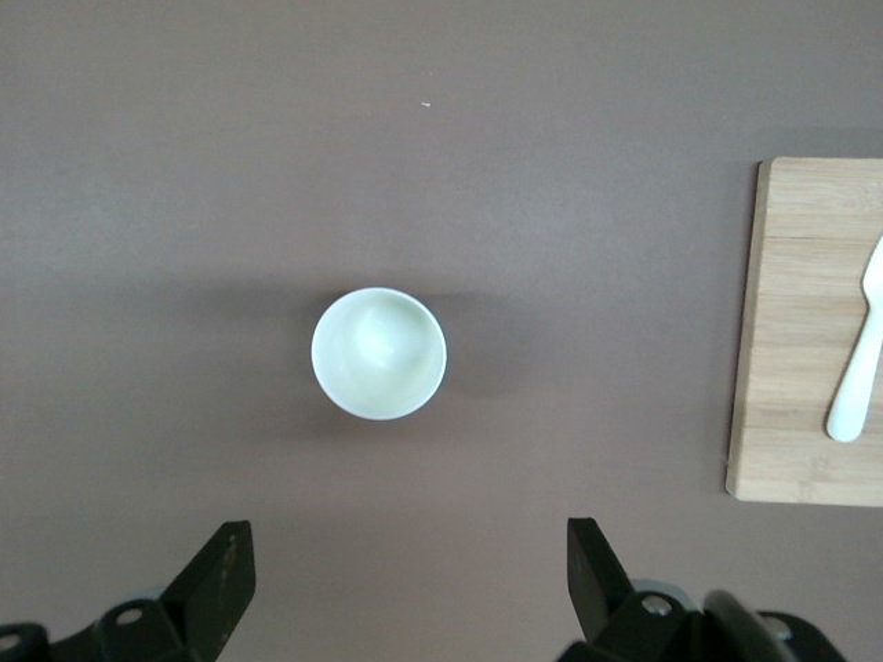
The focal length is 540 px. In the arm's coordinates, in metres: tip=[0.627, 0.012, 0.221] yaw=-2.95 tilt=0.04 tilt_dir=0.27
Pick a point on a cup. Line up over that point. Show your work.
Cup: at (378, 350)
Going straight down, the gripper lands at: (439, 379)
Error right in the picture ≈ -0.044 m
Error up in the picture ≈ 0.021 m
Picture right, in the arm's axes = (cos(yaw), sin(yaw)) = (cos(-2.95), sin(-2.95)) = (-0.982, -0.190)
Picture up, in the arm's axes = (-sin(yaw), cos(yaw)) = (0.190, -0.982)
Move = error right × picture right + error up × picture up = -0.044 × (-0.982, -0.190) + 0.021 × (0.190, -0.982) = (0.047, -0.012) m
Goal = tip + move = (0.627, 0.012) + (0.047, -0.012) = (0.674, 0.000) m
Distance to move = √(0.047² + (-0.012)²) = 0.049 m
Lined up before the move (within 0.02 m)? 0.049 ≥ 0.02, so no
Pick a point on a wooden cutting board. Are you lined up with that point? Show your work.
Wooden cutting board: at (817, 233)
Going straight down, the gripper lands at: (439, 379)
Error right in the picture ≈ 0.251 m
Error up in the picture ≈ 0.099 m
Picture right, in the arm's axes = (cos(yaw), sin(yaw)) = (cos(-2.95), sin(-2.95)) = (-0.982, -0.190)
Picture up, in the arm's axes = (-sin(yaw), cos(yaw)) = (0.190, -0.982)
Move = error right × picture right + error up × picture up = 0.251 × (-0.982, -0.190) + 0.099 × (0.190, -0.982) = (-0.228, -0.145) m
Goal = tip + move = (0.627, 0.012) + (-0.228, -0.145) = (0.399, -0.133) m
Distance to move = √((-0.228)² + (-0.145)²) = 0.270 m
Lined up (within 0.02 m)? 0.270 ≥ 0.02, so no
